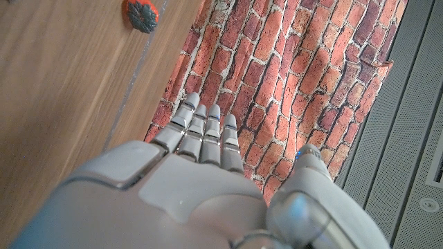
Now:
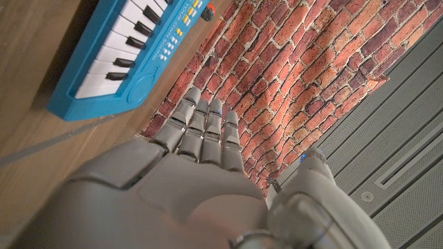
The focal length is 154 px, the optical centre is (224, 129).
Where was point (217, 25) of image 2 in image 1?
[179, 62]
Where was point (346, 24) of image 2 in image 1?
[328, 18]
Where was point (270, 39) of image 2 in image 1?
[251, 57]
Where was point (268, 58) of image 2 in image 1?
[254, 80]
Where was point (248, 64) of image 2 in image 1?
[233, 94]
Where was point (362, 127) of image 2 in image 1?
[369, 123]
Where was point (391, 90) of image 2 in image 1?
hidden
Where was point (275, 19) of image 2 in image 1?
[249, 34]
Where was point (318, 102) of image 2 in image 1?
[331, 112]
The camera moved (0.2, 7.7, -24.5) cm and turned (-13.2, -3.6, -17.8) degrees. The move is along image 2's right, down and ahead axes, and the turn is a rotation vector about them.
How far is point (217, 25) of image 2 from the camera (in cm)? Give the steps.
Match in image 1: (179, 62)
Lens distortion: small, but non-square pixels can throw off triangulation
Estimated depth ≈ 77.8 cm
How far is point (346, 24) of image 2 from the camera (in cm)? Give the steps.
Match in image 1: (328, 18)
Lens distortion: small, but non-square pixels can throw off triangulation
Estimated depth ≈ 76.5 cm
